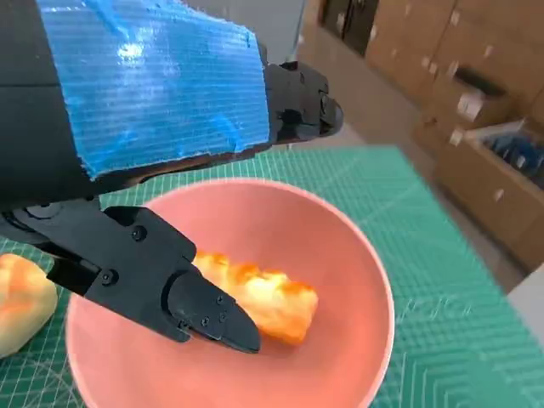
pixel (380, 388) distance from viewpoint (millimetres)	261
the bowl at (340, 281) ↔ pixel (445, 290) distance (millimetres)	152
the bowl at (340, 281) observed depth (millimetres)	251
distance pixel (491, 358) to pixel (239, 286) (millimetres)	237
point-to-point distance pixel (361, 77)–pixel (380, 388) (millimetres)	2211
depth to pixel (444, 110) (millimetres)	1496
